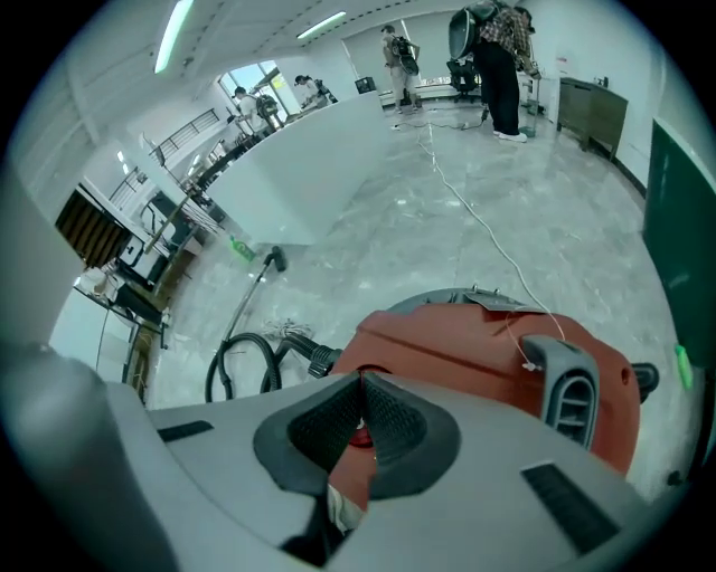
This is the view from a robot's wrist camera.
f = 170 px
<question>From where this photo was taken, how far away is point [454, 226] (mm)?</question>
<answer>Approximately 671 mm</answer>
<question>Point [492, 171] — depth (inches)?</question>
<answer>Approximately 30.3 in</answer>
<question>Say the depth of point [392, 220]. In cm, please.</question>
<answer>Approximately 81.9 cm</answer>
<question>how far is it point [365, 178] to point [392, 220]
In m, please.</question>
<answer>Approximately 0.575 m</answer>
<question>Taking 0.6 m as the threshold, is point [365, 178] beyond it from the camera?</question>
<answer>Yes</answer>
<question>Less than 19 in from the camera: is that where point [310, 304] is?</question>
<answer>No</answer>
